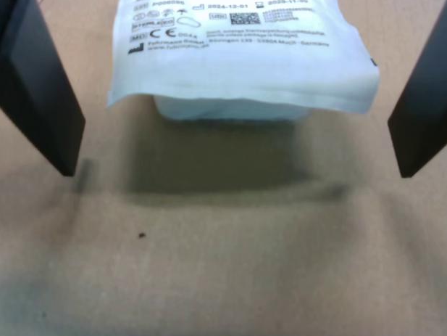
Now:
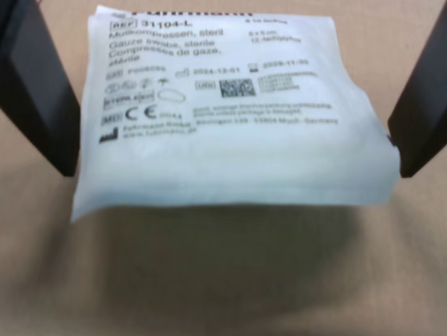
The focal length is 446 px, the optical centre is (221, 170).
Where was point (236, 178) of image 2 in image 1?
[240, 82]
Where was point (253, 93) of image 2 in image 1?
[258, 22]
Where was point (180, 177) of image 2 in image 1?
[194, 78]
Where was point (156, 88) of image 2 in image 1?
[176, 16]
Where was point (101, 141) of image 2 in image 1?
[129, 53]
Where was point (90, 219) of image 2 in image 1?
[116, 130]
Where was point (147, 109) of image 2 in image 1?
[168, 31]
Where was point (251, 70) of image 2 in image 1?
[257, 6]
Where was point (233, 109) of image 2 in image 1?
[240, 33]
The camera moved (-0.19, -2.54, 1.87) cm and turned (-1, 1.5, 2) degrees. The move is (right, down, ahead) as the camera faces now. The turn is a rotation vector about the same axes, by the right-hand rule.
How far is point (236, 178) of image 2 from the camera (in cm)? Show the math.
Same point in image 1: (240, 82)
Lens distortion: small
With the camera's turn undone = (240, 82) rotated by (1, -1.5, -2) degrees = (225, 74)
Disparity in y = 74 - 178 = -104 px
Pixels from centre = 74 - 170 = -96 px
Depth = (focal length * move down - pixels from centre * move ahead) / disparity = (446 * (-2.54) - (-96) * 1.87) / (-104) = (-1132.84 - (-179.52)) / (-104) = -953.32 / (-104) = 9.2 cm
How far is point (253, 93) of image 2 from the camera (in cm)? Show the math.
Same point in image 1: (258, 22)
Lens distortion: small
With the camera's turn undone = (258, 22) rotated by (1, -1.5, -2) degrees = (241, 13)
Disparity in y = 13 - 93 = -80 px
Pixels from centre = 13 - 170 = -157 px
Depth = (focal length * move down - pixels from centre * move ahead) / disparity = (446 * (-2.54) - (-157) * 1.87) / (-80) = (-1132.84 - (-293.59)) / (-80) = -839.25 / (-80) = 10.5 cm
